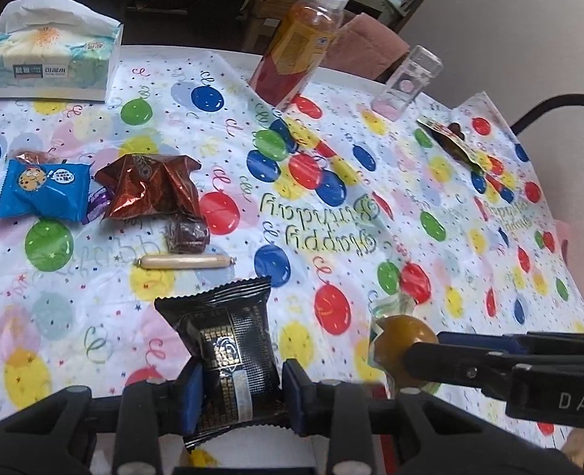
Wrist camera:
Camera distance of the crumpled red-brown foil bag at (150, 187)? (in inches)
=> approximately 11.3in
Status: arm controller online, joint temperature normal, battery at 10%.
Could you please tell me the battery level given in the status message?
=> The battery level is 10%.
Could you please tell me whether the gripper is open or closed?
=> It looks open.
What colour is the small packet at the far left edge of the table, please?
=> The small packet at the far left is blue.
Along the camera's depth axis, how much farther is the balloon tablecloth at (352, 222) than the beige sausage stick at (182, 261)? (in inches)
=> approximately 5.1in
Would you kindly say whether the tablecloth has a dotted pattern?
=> Yes, it does.
